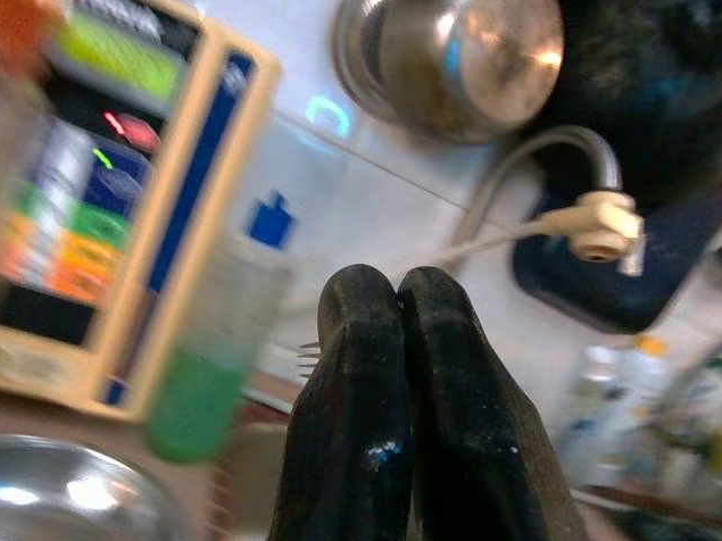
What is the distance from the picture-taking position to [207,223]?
11.62 inches

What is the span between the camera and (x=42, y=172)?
0.260 metres

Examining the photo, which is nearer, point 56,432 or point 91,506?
point 91,506

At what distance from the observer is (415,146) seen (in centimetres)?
52.3

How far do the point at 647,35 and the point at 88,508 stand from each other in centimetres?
56.4

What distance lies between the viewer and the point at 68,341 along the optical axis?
0.289 m

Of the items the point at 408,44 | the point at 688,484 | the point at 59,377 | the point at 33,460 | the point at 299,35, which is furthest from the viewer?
the point at 688,484

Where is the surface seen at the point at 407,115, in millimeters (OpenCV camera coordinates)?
(44, -147, 436)

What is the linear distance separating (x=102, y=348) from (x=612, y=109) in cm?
47.5

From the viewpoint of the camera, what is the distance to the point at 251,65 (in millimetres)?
280

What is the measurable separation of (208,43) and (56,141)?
10.4cm

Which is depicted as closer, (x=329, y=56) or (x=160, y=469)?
(x=160, y=469)

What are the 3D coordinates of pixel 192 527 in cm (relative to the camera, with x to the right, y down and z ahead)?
(-10.6, 16.2, 28.5)

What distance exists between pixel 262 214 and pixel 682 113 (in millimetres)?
398

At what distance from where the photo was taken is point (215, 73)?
27.5 cm

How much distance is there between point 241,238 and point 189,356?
0.090 meters

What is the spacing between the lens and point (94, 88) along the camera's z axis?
0.851ft

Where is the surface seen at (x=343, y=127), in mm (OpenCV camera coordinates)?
(-19, -154, 495)

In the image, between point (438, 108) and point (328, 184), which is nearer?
point (438, 108)

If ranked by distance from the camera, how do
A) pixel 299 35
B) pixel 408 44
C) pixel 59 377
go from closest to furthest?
pixel 59 377, pixel 408 44, pixel 299 35

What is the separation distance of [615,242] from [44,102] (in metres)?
0.410

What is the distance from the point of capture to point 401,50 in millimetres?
406

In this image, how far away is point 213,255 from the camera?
0.306 meters
